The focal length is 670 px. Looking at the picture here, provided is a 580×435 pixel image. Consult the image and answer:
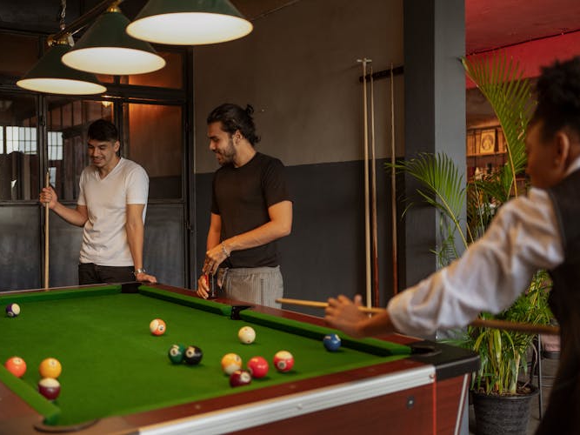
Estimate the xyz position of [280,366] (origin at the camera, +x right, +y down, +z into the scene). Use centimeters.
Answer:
(-2, 37, 168)

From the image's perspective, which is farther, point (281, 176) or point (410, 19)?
point (410, 19)

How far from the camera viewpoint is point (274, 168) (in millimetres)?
3143

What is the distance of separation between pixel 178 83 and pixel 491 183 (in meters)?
4.02

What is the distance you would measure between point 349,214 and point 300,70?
4.19 ft

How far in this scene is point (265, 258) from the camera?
320cm

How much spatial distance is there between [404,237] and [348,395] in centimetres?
283

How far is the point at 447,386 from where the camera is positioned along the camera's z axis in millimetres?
1688

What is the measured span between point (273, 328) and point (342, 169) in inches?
105

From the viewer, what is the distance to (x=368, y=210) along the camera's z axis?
442cm

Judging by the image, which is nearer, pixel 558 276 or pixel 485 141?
pixel 558 276

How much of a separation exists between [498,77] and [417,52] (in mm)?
667

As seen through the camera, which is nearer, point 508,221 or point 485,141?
point 508,221

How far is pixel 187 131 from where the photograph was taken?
6.76 meters

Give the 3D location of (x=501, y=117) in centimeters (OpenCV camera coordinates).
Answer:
(108, -51, 342)

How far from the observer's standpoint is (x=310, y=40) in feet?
16.8

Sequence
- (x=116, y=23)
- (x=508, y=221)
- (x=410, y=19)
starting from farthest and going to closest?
1. (x=410, y=19)
2. (x=116, y=23)
3. (x=508, y=221)

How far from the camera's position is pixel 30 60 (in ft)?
19.6

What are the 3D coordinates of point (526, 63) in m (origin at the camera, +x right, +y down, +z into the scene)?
(2.63, -1.72, 7.46)

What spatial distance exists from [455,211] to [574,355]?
8.40ft

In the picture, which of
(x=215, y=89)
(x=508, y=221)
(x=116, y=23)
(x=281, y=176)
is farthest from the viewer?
(x=215, y=89)

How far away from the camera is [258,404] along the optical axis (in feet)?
4.46

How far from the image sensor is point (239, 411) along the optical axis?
1.33 m
